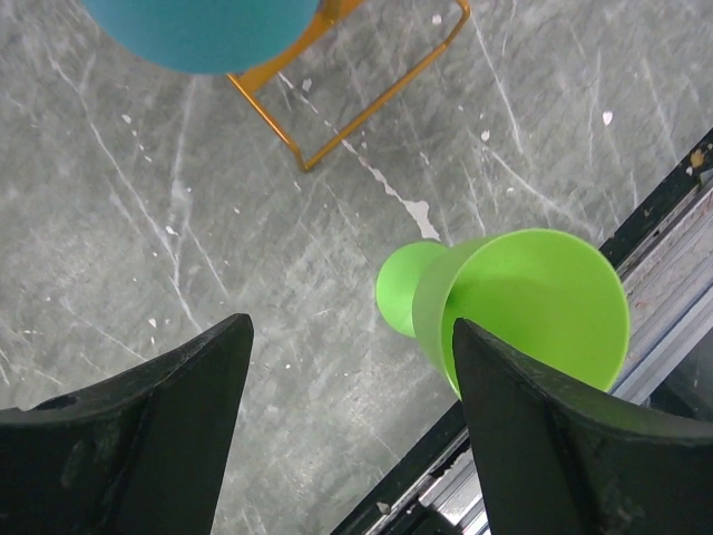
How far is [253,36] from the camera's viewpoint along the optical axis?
135 millimetres

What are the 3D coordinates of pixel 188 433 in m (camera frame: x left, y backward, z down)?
(0.039, -0.103, 0.038)

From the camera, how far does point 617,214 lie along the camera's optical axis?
14.11 inches

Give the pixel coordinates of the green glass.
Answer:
[524,302]

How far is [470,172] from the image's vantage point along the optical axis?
33.9cm

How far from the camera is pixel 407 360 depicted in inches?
13.40

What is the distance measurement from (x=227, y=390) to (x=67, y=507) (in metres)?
0.069

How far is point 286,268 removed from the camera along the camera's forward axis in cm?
32.4

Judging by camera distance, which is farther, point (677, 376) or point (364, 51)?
point (677, 376)

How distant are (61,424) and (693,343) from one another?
0.458m

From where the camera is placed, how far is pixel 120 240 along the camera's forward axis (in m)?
0.306

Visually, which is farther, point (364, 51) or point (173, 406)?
point (364, 51)

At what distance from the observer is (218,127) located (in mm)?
312

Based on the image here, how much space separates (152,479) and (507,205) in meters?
0.318

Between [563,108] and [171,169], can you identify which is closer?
[171,169]

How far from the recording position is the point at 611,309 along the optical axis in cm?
18.4

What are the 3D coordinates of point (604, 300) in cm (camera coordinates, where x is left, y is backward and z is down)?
(-10.7, -18.6, 1.3)

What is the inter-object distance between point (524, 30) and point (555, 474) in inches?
14.03
